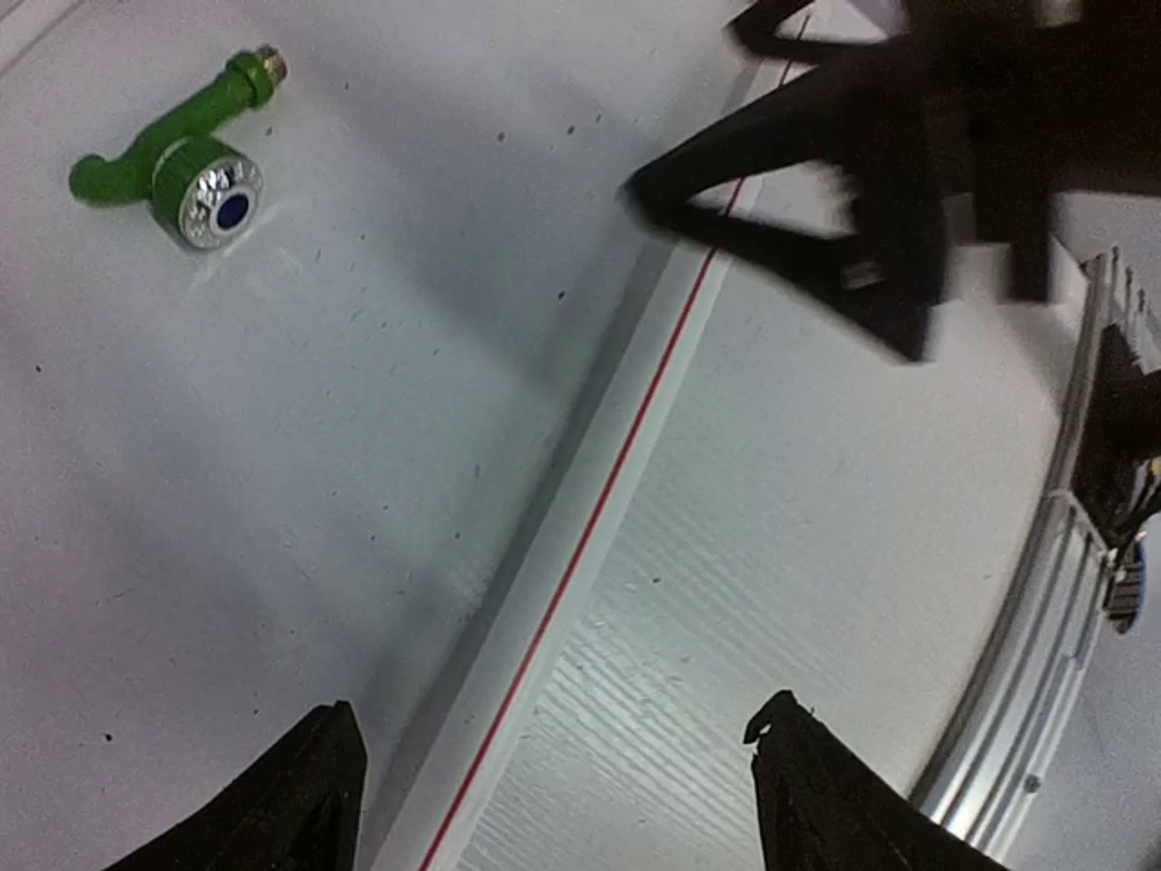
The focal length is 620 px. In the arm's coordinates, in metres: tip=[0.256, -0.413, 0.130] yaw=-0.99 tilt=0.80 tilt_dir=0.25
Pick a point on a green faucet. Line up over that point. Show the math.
Green faucet: pixel (182, 160)
Spot straight below the gripper: (455, 668)
Error right in the image: about -0.129 m
Error up in the image: about 0.181 m
Image right, in the arm's axes = (cos(yaw), sin(yaw)) = (cos(-0.99), sin(-0.99)) = (0.549, -0.836)
Image up, in the arm's axes = (-sin(yaw), cos(yaw)) = (0.836, 0.549)
Move = error right * image right + error up * image up = -0.129 * (0.549, -0.836) + 0.181 * (0.836, 0.549) = (0.080, 0.207) m
New position = tip + move = (0.256, -0.413) + (0.080, 0.207) = (0.336, -0.206) m
Length of the move = sqrt(0.080^2 + 0.207^2) = 0.222 m
Already lined up (within 0.02 m)? 0.222 >= 0.02, so no
